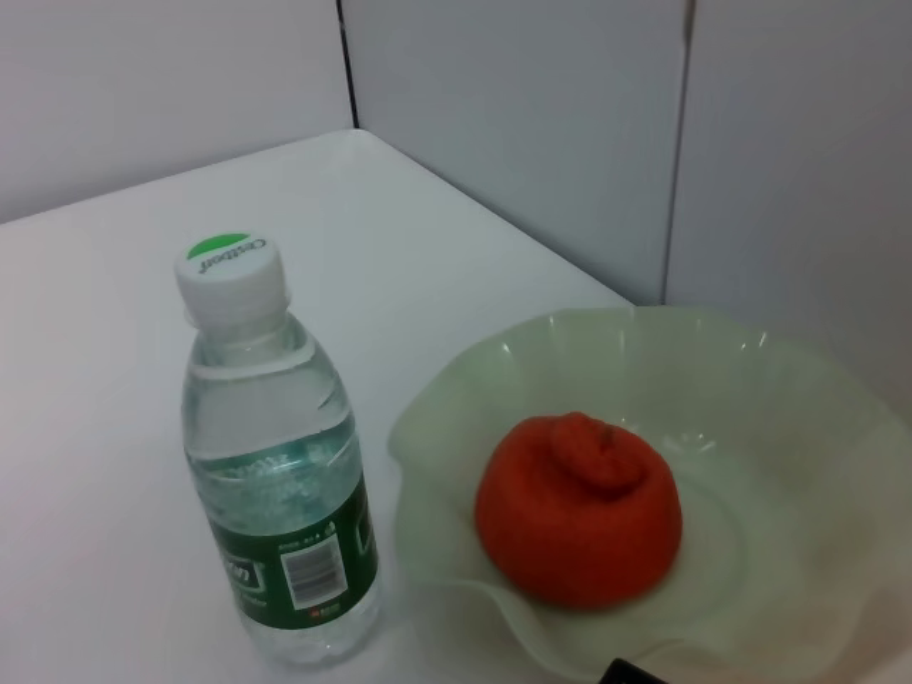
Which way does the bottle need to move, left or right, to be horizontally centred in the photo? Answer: right
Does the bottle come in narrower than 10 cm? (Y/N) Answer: Y.
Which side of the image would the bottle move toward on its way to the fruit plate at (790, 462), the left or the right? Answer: right
